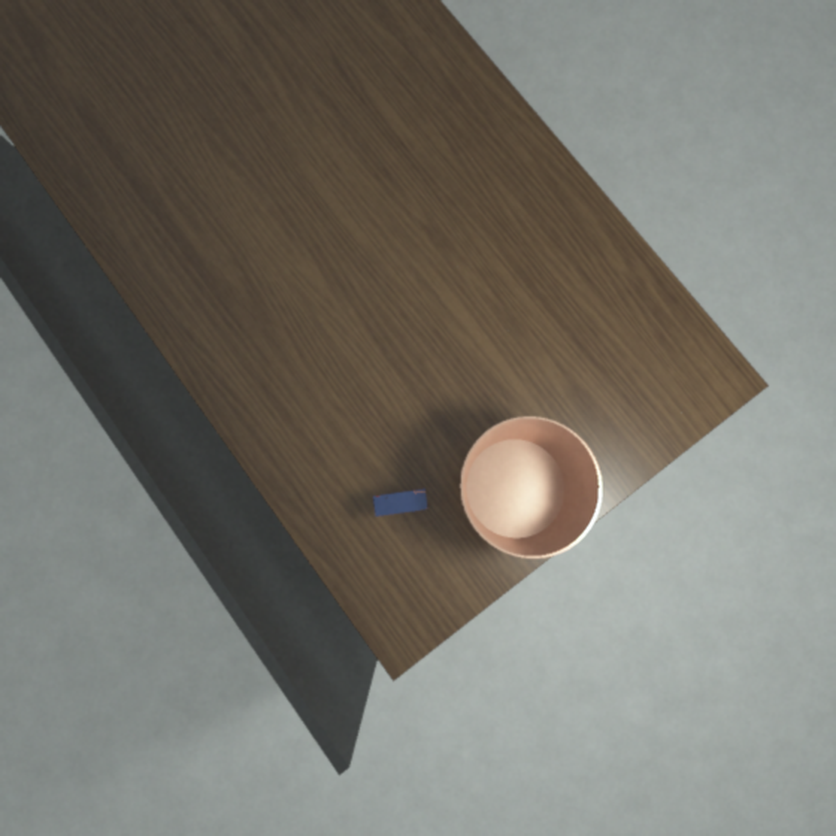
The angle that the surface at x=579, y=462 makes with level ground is 84 deg.
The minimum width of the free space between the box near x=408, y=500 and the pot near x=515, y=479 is 6.8 cm.
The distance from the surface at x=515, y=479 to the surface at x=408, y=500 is 23.7 cm.
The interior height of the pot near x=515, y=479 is 17.1 cm.
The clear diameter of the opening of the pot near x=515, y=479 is 24.4 cm.
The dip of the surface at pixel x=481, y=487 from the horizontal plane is 0 deg.
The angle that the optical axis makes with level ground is 82 deg.
